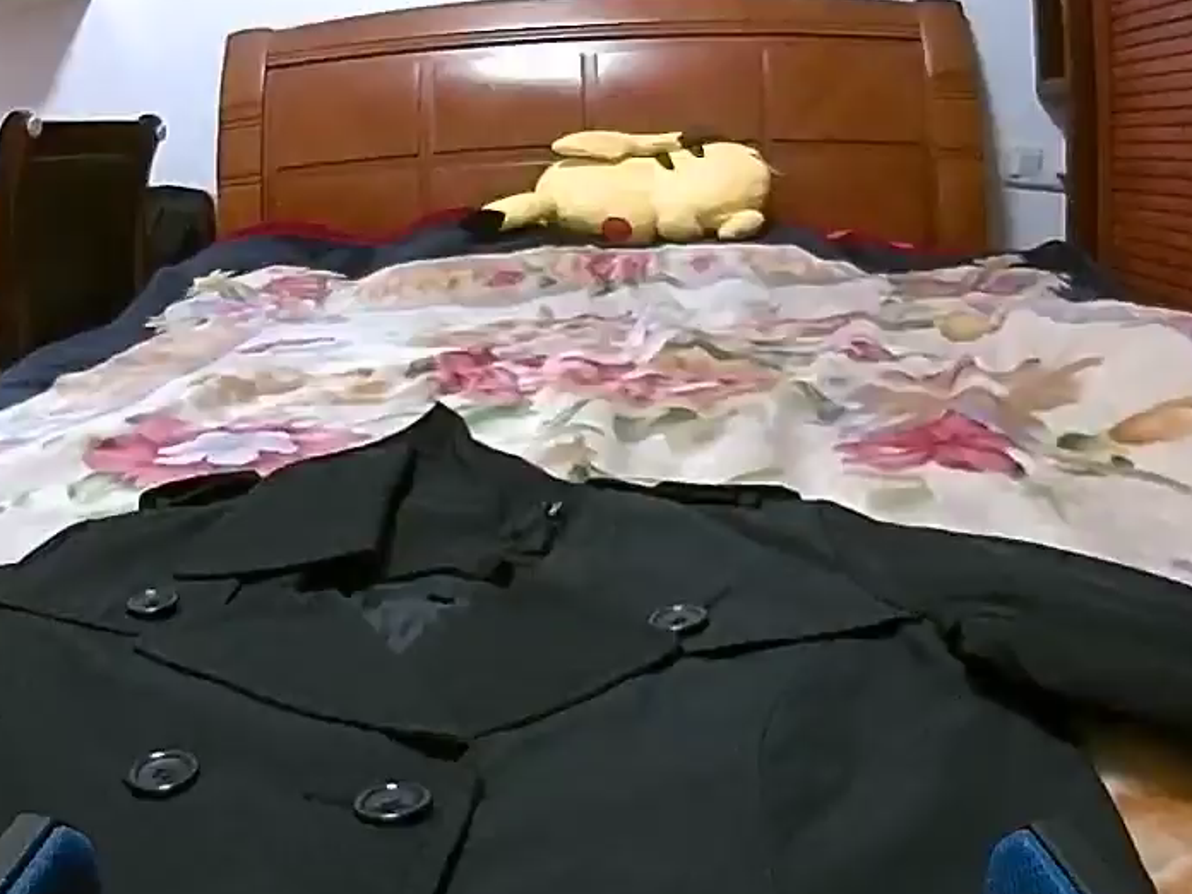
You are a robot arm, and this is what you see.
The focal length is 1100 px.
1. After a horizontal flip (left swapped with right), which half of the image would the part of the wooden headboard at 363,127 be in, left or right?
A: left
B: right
B: right
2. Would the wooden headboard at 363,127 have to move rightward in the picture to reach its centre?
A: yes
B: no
A: yes
